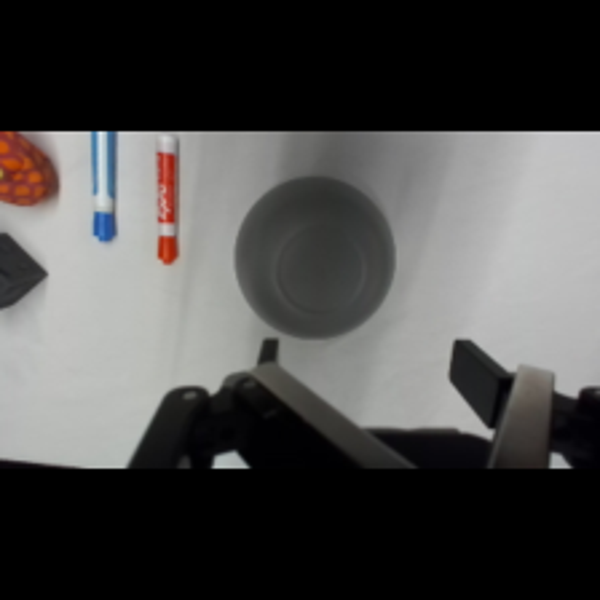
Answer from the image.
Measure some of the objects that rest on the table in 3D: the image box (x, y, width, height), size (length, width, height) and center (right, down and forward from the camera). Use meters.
1. gray bowl: [236, 177, 160, 163]; [0.152, 0.149, 0.063]; [0.015, -0.043, 0.326] m
2. blue marker: [91, 131, 24, 110]; [0.101, 0.019, 0.017]; [-0.190, -0.110, 0.320] m

